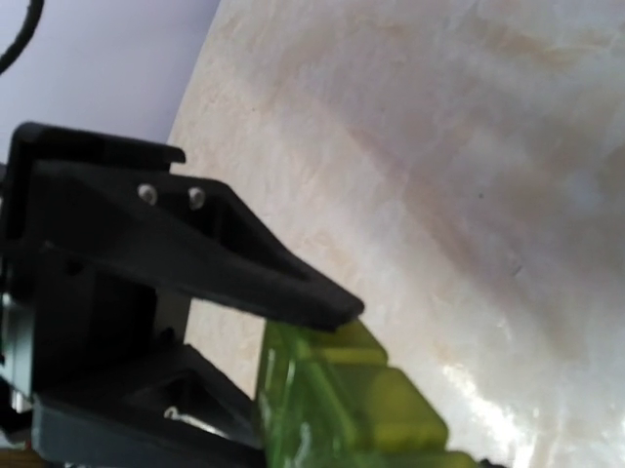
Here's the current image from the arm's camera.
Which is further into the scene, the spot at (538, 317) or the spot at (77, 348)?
spot at (538, 317)
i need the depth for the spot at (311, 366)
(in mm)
100
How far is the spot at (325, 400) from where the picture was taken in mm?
90
